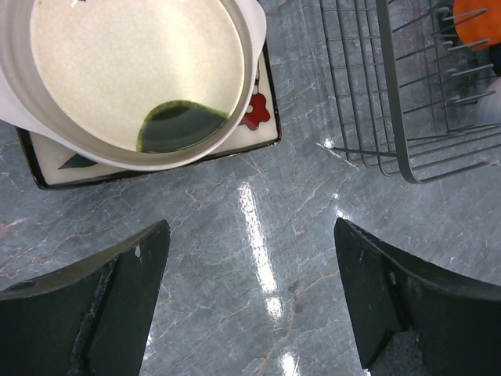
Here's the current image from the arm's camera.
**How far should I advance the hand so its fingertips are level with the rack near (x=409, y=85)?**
10.8 in.

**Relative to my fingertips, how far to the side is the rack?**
8.0 in right.

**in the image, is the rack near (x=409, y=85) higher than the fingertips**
Yes.

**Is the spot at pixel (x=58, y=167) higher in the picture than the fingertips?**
Yes.

